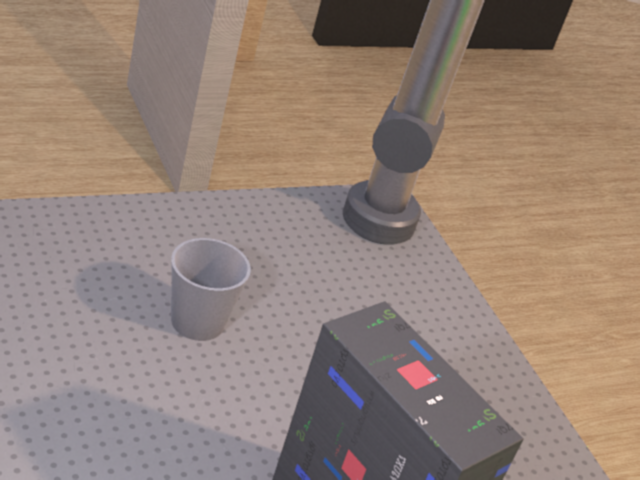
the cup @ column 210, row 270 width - 72 mm
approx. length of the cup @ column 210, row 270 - 103 mm
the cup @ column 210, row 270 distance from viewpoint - 1168 mm
